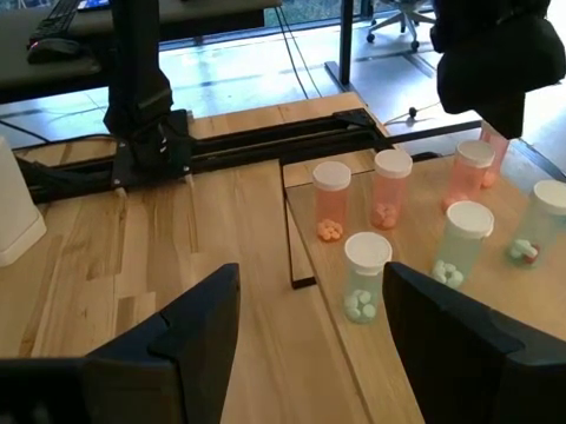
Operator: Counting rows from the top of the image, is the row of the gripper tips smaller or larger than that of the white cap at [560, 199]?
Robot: larger
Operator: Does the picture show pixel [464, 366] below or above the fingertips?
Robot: below
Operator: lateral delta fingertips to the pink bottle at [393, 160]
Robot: 2.8 in to the right
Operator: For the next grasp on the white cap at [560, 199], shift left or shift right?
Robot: right
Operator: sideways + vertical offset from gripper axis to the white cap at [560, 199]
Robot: 6.6 in to the right, 0.8 in down
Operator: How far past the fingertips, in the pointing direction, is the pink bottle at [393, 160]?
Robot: 6.8 in
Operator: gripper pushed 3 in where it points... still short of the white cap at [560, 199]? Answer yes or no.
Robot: yes
